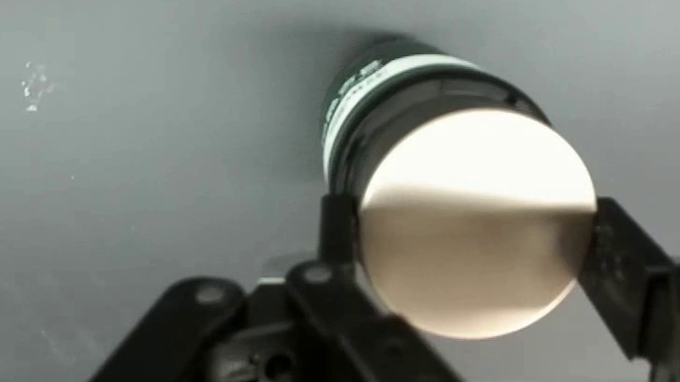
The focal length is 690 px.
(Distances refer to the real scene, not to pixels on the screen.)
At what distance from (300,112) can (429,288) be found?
0.462 feet

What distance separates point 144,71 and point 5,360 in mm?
149

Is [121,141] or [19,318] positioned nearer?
[121,141]

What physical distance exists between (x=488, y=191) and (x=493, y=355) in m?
0.189

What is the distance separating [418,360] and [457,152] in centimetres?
6.8

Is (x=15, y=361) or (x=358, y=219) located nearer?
(x=358, y=219)

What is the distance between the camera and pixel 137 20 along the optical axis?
272mm

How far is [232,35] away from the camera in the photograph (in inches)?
10.83

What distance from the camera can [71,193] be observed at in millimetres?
292

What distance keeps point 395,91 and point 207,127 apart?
0.412ft

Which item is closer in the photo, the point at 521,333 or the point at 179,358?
the point at 179,358

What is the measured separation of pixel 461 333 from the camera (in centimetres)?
16.7

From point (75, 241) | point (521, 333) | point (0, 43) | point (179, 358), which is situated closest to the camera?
point (179, 358)

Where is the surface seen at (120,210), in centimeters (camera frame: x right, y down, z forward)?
(-9.4, 0.8, 29.6)

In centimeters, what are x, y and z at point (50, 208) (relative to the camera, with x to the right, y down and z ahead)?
(-12.3, 0.7, 29.4)

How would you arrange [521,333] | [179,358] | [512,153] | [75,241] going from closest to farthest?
[179,358] < [512,153] < [75,241] < [521,333]

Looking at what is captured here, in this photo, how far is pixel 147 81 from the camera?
0.279 meters

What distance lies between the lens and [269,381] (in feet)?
0.390

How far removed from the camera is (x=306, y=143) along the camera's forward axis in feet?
0.951

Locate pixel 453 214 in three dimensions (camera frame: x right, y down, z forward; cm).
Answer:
(2.6, 0.5, 15.7)

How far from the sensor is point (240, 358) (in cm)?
11.4

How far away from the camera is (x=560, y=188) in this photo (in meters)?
0.157

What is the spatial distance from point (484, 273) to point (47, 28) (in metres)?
0.204
